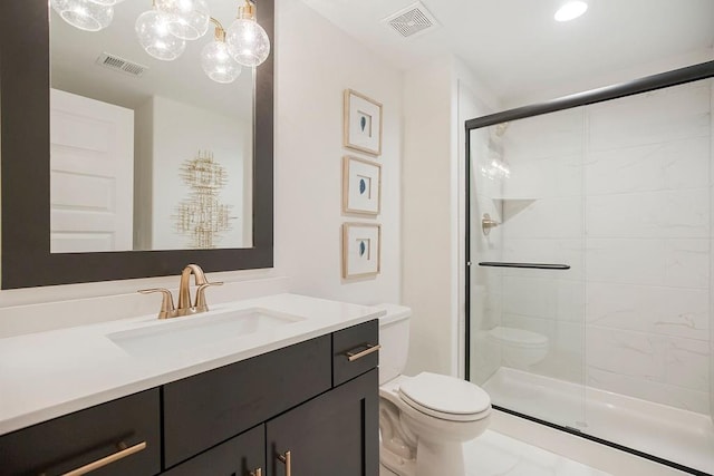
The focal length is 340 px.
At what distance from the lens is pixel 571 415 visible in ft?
6.58

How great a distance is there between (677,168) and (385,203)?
1764 millimetres

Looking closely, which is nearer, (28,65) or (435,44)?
(28,65)

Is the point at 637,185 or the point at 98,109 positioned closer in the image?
the point at 98,109

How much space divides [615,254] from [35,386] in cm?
286

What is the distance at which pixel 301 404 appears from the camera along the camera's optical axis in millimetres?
873

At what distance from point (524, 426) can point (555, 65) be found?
2.29 m

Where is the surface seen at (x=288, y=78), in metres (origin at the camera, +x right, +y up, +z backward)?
(-0.31, 0.73, -1.55)

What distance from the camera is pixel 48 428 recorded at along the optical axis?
500 millimetres

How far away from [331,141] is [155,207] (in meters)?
0.93

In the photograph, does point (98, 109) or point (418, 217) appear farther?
point (418, 217)

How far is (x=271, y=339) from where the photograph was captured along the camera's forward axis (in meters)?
0.82

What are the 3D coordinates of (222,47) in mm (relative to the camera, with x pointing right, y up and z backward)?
(-501, 711, -1263)

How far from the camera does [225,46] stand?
1.26 metres

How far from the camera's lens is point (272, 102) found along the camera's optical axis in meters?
1.47

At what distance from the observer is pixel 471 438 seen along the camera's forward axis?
4.58 ft

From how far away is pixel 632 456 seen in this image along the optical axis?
5.55 ft

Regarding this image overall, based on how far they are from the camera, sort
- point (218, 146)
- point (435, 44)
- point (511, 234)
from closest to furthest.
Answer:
point (218, 146)
point (435, 44)
point (511, 234)

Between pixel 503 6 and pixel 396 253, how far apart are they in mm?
1444

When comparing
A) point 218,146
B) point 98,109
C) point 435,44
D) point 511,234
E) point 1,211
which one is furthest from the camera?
point 511,234

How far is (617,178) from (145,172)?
2705mm

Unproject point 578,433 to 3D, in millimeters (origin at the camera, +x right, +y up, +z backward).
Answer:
(1223, -1079, -1872)

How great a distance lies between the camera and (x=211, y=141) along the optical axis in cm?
129
